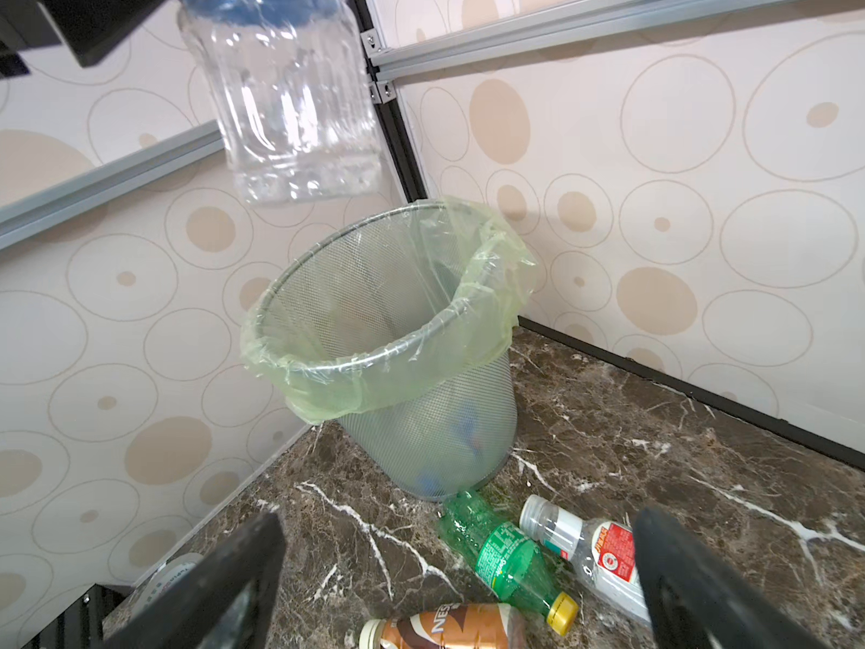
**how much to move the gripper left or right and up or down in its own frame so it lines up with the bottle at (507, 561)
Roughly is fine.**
right 5 cm; down 27 cm

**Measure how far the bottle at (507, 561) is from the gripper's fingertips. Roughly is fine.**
32 cm

